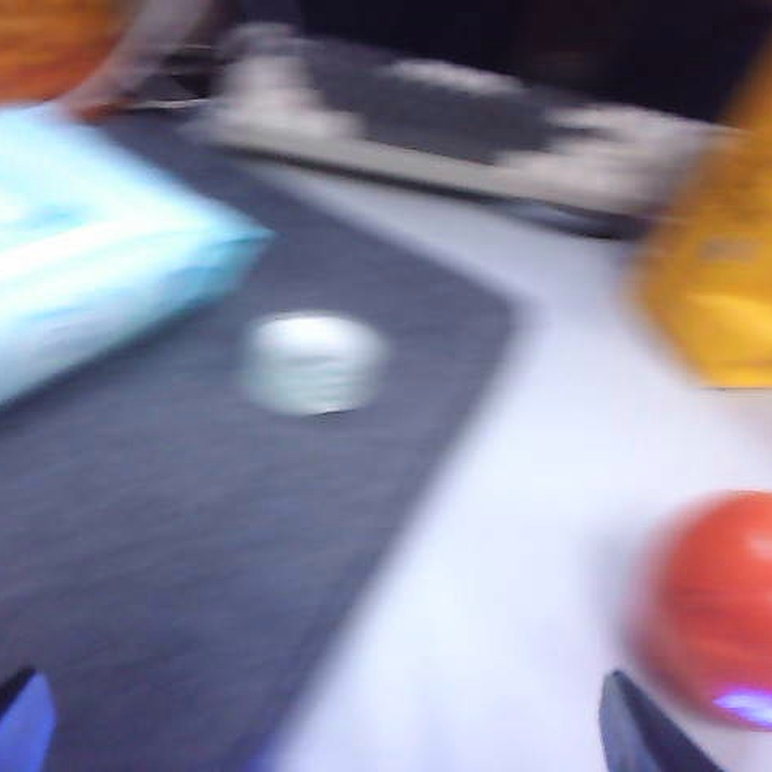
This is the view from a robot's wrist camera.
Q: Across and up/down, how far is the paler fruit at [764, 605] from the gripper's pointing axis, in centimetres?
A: right 11.7 cm, down 8.0 cm
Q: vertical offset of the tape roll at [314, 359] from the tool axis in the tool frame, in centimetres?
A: down 4.7 cm
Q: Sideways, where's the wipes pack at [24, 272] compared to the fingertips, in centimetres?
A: left 11.1 cm
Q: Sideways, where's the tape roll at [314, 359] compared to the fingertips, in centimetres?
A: left 2.2 cm
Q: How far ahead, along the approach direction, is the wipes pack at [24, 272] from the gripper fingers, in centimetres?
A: 16.1 cm
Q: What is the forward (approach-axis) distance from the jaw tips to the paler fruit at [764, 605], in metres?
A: 0.093 m
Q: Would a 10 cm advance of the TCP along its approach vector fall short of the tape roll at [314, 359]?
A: yes
